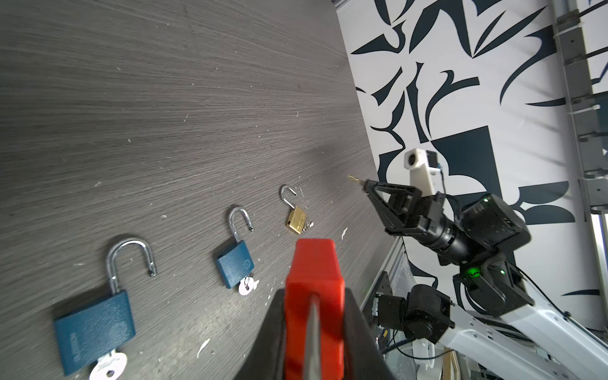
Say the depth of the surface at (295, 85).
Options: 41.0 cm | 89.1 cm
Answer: 41.0 cm
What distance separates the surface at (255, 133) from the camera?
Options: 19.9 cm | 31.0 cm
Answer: 31.0 cm
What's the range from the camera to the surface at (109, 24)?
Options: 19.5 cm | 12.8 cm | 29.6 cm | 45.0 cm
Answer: 19.5 cm
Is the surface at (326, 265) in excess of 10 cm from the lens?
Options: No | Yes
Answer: No
